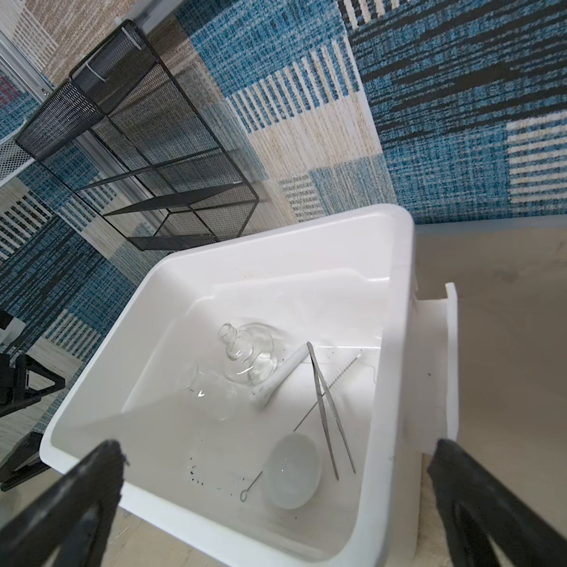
### How far in the gripper's pointing direction does the white pestle at (265, 388) lie beyond the fingertips?
(A) 24 cm
(B) 46 cm
A

### How far away is the white bin at (319, 278) from the hand's fingertips?
(A) 25 cm
(B) 49 cm
A

### if the hand moves 9 cm straight ahead, does it still fall short of the metal tweezers at (322, 388)
(A) Yes
(B) No
A

### how far do I still have to push forward to be even with the small white bowl at (294, 461)
(A) 34 cm
(B) 7 cm
(C) 74 cm
(D) 16 cm
D

### Find the left/right offset of the small white bowl at (294, 461) relative to the tips of the gripper. No need to be exact.
2 cm right.

### For alignment with the white pestle at (265, 388), would you move the gripper left or right?
(A) right
(B) left
B

### How far to the side of the end effector does the metal tweezers at (322, 388) lie?
(A) 6 cm left
(B) 6 cm right
B

